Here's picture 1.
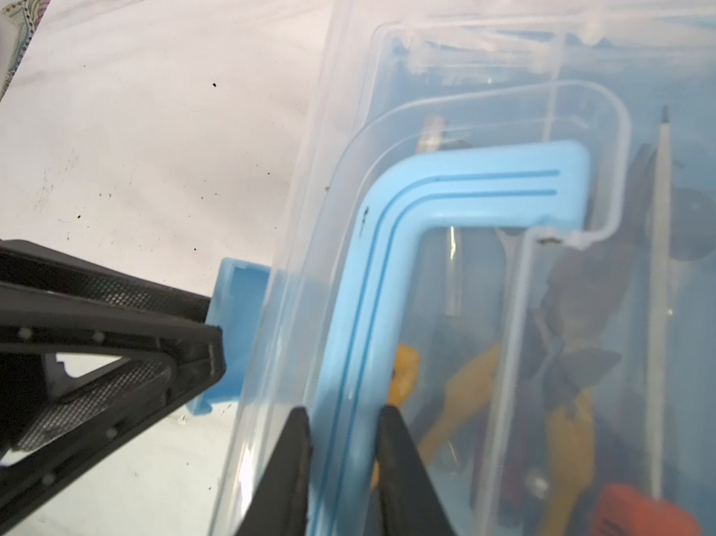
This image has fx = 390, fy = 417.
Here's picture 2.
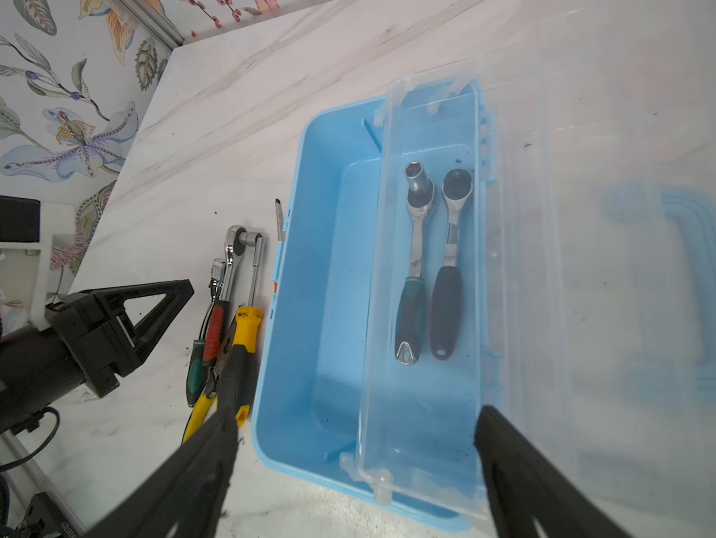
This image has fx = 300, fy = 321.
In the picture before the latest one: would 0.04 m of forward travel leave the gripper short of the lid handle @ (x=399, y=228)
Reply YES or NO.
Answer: NO
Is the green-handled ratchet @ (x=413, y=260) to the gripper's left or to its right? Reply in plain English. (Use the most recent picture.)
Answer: To grasp the green-handled ratchet @ (x=413, y=260), the jaws have to slide right.
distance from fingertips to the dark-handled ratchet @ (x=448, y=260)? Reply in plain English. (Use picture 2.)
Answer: Distance from the claw tips to the dark-handled ratchet @ (x=448, y=260) is estimated at 0.173 m.
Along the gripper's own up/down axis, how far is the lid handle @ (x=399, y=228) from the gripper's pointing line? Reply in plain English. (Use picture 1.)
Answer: Viewed through the wrist-mounted camera, the lid handle @ (x=399, y=228) is displaced vertically from the gripper's boresight by 0.038 m up.
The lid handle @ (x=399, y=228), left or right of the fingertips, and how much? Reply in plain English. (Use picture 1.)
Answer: Compared with the fingertips, the lid handle @ (x=399, y=228) sits off to the side by 0.017 m right.
